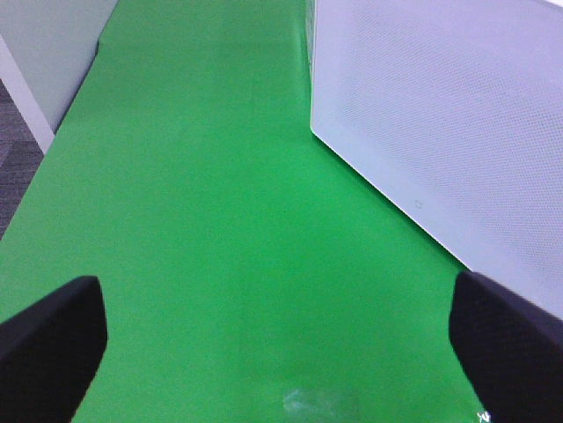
> Estimate, in the real 3D scene, the distance from the surface at column 49, row 78 to the surface at column 110, row 334. Report lengths in cm. Just the number.
41.1
> Which is the more distant of the surface at column 428, row 48 and the surface at column 369, row 112?
surface at column 369, row 112
> Give me the depth of the surface at column 143, row 349. Report lengths in cm. Just the number.
38.0
> How far into the scene is the surface at column 110, row 334, counting from the camera? Report lengths in cm. Just the number.
39.1
